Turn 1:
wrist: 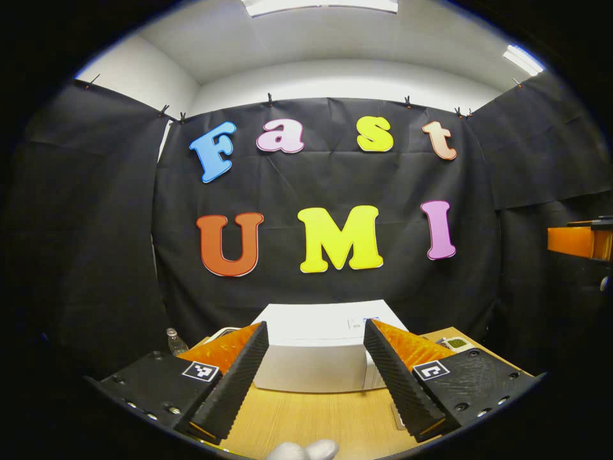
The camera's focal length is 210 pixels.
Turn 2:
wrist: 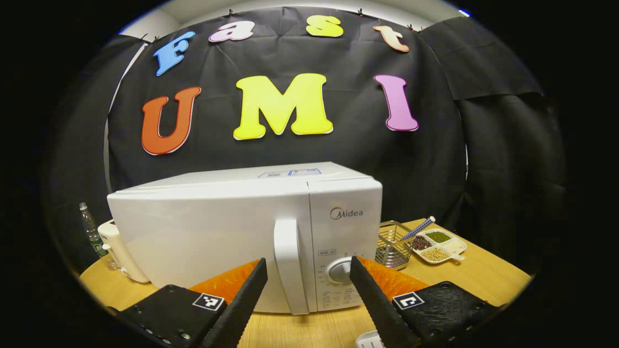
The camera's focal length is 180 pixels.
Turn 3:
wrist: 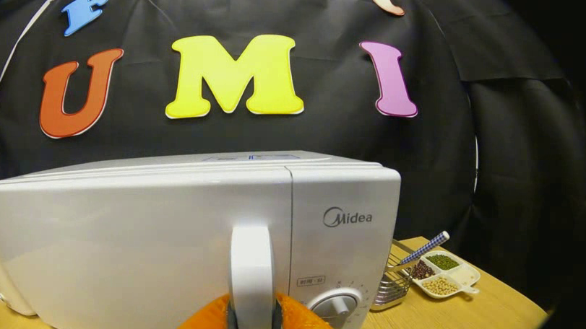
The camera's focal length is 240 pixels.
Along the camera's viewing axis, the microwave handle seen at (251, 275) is 3.6 inches out.
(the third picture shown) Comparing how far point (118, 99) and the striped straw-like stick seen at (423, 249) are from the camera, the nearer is the striped straw-like stick seen at (423, 249).
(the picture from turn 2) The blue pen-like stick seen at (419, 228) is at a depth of 10.2 inches.
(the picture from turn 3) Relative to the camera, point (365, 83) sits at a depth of 23.5 inches.
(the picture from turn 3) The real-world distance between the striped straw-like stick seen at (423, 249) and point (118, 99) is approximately 27.7 inches.
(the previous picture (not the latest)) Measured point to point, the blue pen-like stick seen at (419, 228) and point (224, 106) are 26.6 inches apart.
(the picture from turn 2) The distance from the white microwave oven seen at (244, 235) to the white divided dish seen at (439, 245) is 16.7 inches.
